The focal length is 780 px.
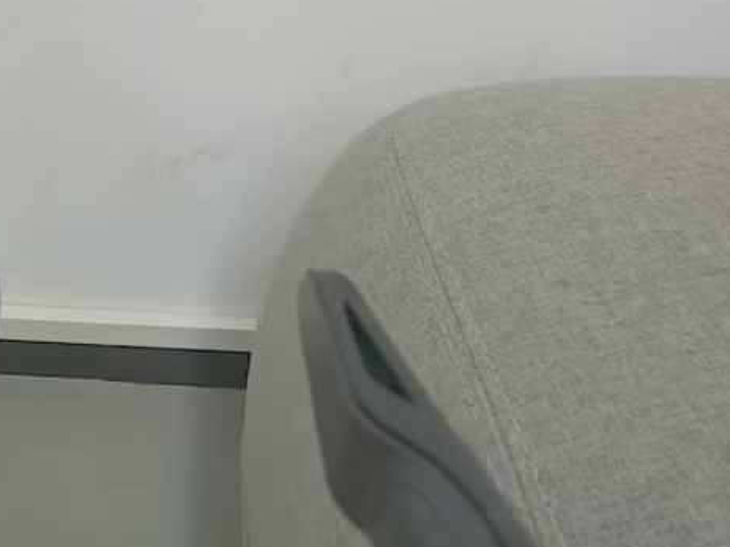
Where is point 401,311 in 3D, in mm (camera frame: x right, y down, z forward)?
(10, 12, 258)

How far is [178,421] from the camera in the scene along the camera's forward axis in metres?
0.594

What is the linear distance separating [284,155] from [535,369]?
0.324m

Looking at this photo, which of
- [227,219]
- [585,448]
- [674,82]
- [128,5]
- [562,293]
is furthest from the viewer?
[227,219]

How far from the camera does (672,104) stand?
0.322 meters

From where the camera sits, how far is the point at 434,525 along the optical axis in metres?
0.074

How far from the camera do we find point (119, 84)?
45.8 centimetres

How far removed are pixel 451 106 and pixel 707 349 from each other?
16.2cm

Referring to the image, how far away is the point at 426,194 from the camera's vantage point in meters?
0.290

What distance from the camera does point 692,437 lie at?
0.641 ft

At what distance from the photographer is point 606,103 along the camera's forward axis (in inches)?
12.73

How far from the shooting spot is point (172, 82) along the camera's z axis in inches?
18.24

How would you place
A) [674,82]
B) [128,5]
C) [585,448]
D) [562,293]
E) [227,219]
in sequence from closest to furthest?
[585,448]
[562,293]
[674,82]
[128,5]
[227,219]

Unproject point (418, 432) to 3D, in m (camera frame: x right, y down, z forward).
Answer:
(0.005, 0.016, 0.082)

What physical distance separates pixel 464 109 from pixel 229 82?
19.1 cm

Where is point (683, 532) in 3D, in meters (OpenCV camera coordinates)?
(0.063, 0.053, 0.179)

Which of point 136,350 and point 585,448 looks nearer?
point 585,448

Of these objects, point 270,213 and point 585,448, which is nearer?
point 585,448

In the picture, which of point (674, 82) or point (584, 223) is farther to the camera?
point (674, 82)

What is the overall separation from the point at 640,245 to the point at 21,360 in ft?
1.600

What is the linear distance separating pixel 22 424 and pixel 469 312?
17.29 inches

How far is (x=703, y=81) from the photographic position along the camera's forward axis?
0.352 m
